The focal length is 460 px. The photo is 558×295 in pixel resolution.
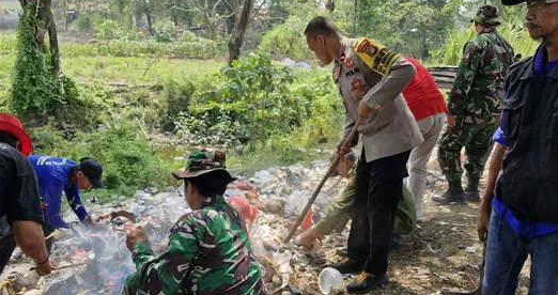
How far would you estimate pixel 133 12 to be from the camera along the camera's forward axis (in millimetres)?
33057

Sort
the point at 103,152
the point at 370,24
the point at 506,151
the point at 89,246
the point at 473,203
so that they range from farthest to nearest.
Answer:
the point at 370,24 → the point at 103,152 → the point at 473,203 → the point at 89,246 → the point at 506,151

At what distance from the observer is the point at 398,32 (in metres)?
15.8

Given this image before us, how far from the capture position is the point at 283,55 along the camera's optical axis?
21879 millimetres

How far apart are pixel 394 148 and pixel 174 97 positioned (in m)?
9.10

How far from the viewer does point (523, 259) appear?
1847 millimetres

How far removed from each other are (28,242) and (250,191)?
107 inches

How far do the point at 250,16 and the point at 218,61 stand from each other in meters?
8.67

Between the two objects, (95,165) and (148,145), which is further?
(148,145)

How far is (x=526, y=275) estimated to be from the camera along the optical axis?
10.0 ft

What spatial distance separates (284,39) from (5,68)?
1208 centimetres

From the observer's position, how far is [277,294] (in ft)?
9.79

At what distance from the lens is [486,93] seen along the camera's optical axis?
3.99 meters

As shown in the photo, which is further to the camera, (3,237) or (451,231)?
(451,231)

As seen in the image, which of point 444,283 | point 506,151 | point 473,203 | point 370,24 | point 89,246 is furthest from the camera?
point 370,24

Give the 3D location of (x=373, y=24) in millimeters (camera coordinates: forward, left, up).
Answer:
(10526, -2198, 2867)

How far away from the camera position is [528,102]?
163 centimetres

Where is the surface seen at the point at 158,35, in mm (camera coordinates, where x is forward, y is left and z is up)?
(23063, 6007, 5591)

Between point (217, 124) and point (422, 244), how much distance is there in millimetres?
6215

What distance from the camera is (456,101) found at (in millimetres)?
4118

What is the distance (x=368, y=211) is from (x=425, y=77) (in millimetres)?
1416

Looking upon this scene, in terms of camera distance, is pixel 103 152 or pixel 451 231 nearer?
pixel 451 231

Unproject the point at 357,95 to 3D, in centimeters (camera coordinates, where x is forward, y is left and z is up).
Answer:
(288, -50, 33)
